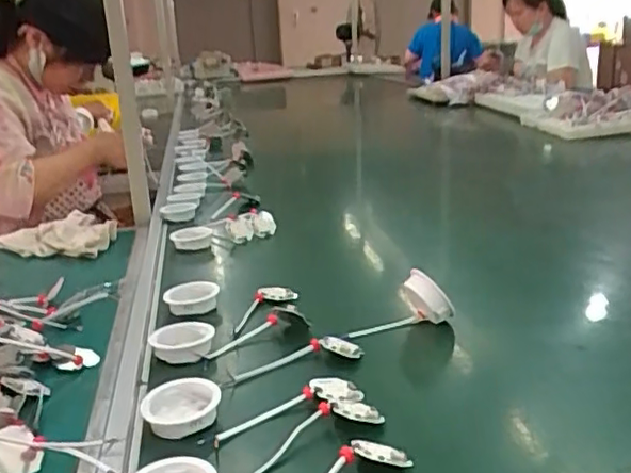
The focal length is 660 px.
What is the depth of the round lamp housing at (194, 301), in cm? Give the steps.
Endpoints: (162, 299), (218, 294)
Actual size ≈ 7.5 cm
Size in the image = √((218 - 162)² + (299 - 294)²) = 56 px
Distance from the camera = focal length × actual size / size in the image = 660 × 7.5 / 56 = 88.4 cm
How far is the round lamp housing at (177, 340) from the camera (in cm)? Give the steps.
Endpoints: (147, 340), (215, 333)
Actual size ≈ 7.8 cm
Size in the image = √((215 - 147)² + (340 - 333)²) = 68 px
Distance from the camera = focal length × actual size / size in the image = 660 × 7.8 / 68 = 75.7 cm
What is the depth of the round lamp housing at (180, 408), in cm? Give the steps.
Endpoints: (139, 408), (217, 408)
Actual size ≈ 7.4 cm
Size in the image = 217 - 139 = 78 px
Distance from the camera = focal length × actual size / size in the image = 660 × 7.4 / 78 = 62.6 cm
